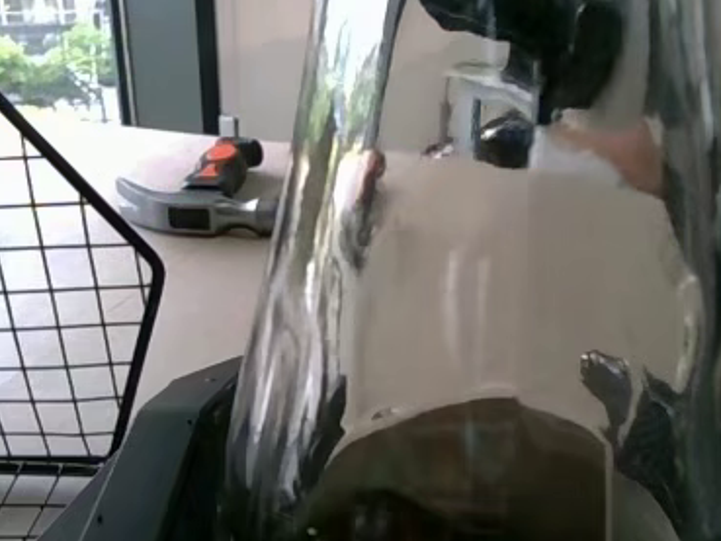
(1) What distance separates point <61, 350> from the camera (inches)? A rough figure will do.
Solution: around 12 in
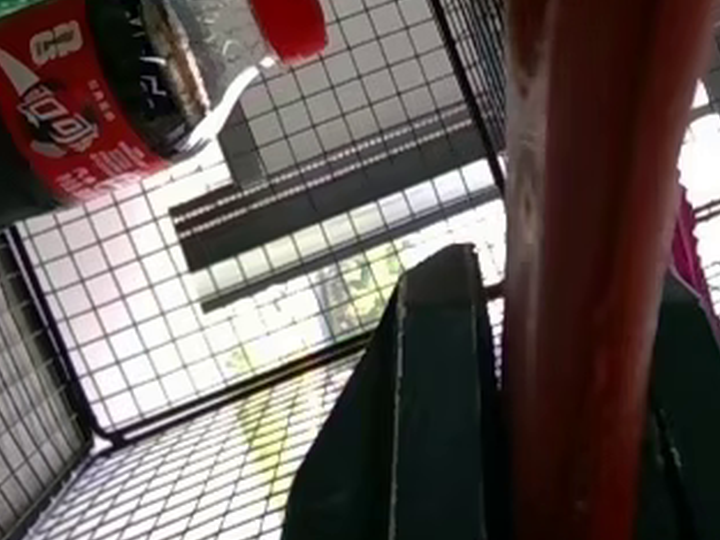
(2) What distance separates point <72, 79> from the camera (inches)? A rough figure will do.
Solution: around 10 in
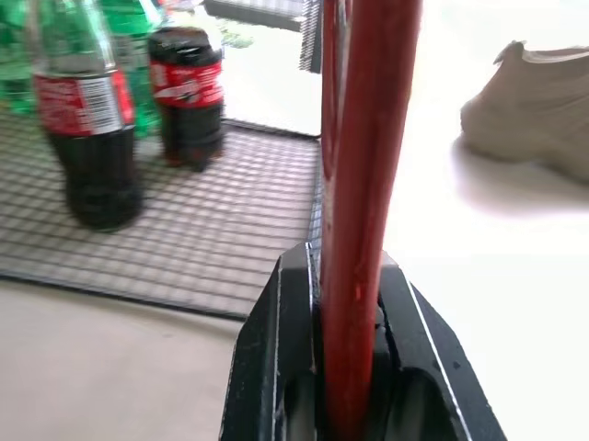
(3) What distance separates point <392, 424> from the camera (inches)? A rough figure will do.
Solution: around 2 in
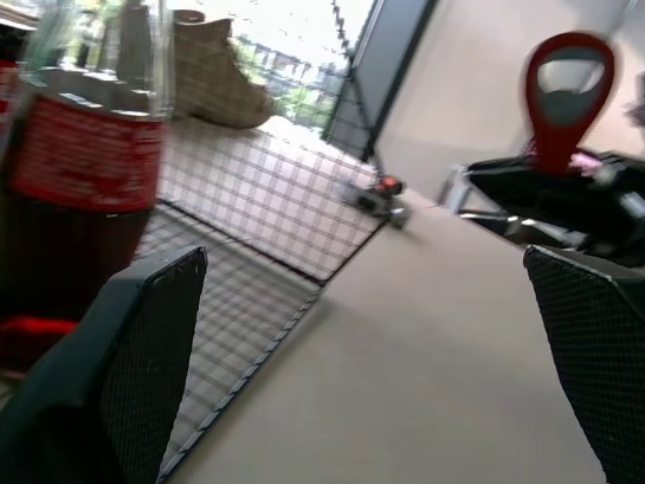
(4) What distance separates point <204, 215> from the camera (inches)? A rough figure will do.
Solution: around 14 in
